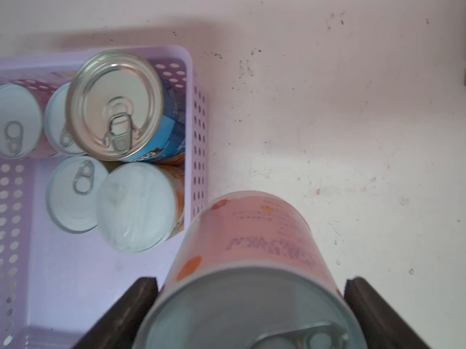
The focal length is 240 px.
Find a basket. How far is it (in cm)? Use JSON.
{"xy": [32, 282], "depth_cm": 31.2}
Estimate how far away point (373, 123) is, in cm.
28.3
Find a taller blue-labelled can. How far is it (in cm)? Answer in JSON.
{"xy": [125, 110], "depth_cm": 20.0}
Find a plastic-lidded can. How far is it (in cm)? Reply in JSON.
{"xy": [139, 199], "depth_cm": 21.5}
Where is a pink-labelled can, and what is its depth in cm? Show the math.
Location: (13, 107)
Edges: (16, 84), (19, 158)
Span in pixels = √((19 − 16)² + (158 − 84)²) = 74 px
Actual span ≈ 7.6 cm
Depth = focal length × actual span / span in pixels = 240 × 7.6 / 74 = 24.6 cm
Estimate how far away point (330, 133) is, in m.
0.287
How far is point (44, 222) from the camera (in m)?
0.317
